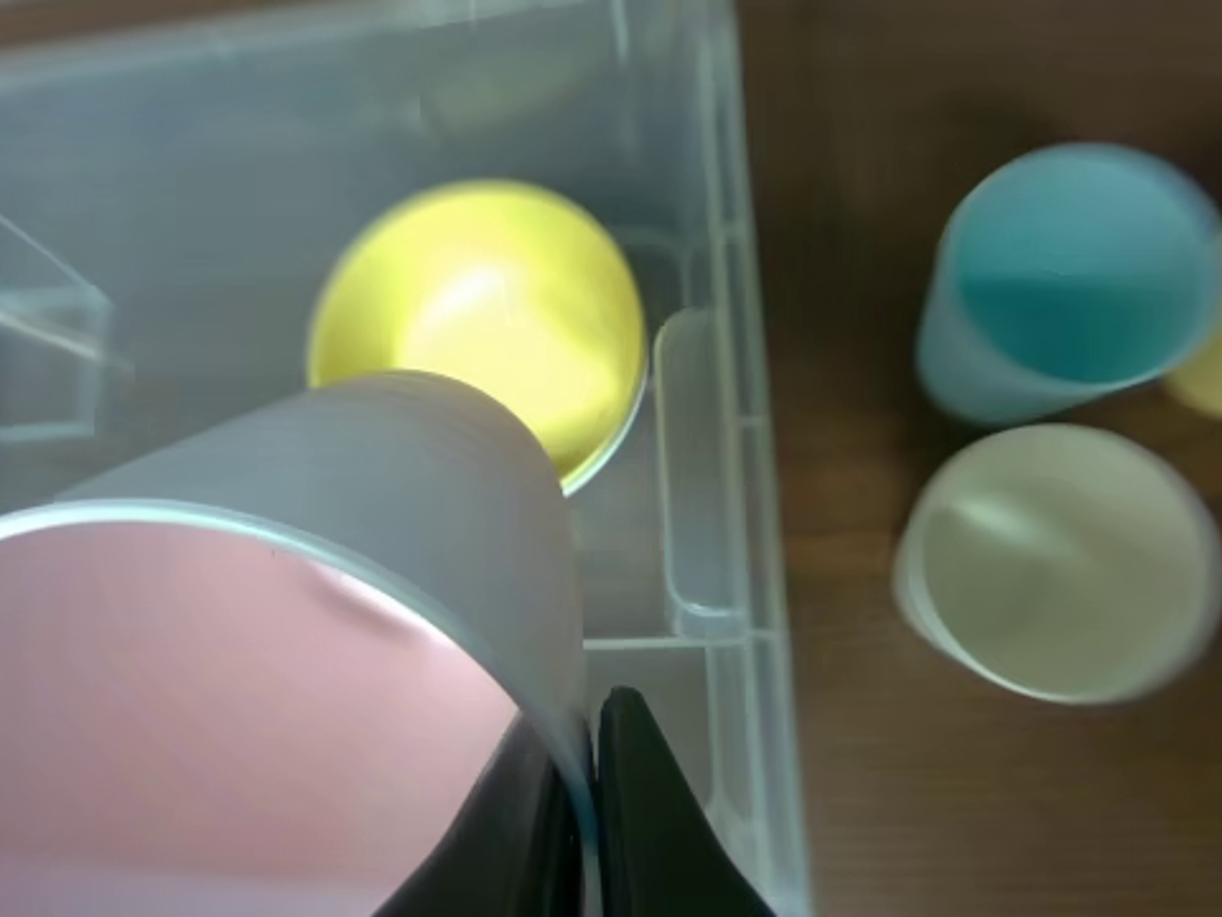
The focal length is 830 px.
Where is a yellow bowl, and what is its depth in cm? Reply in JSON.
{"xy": [477, 294], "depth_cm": 32.9}
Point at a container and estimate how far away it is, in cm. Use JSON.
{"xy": [92, 199], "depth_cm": 32.4}
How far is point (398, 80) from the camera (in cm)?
26.7
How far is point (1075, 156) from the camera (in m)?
0.249
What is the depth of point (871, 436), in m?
0.325
